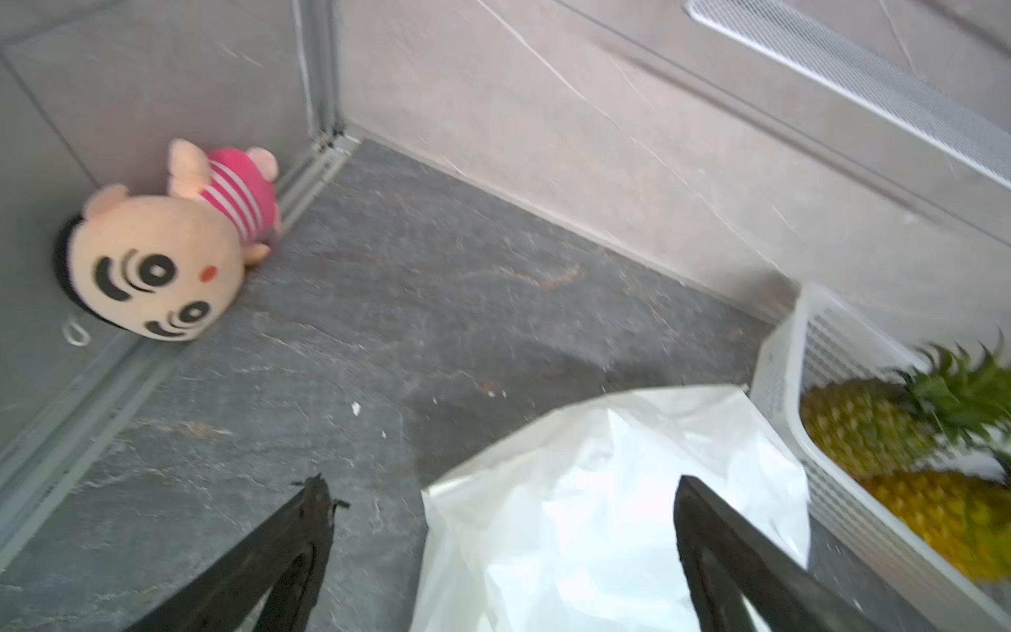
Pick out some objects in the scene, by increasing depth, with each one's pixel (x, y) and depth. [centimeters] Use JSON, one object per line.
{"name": "plush doll", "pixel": [158, 267], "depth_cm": 26.2}
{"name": "white plastic basket", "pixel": [824, 340], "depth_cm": 49.4}

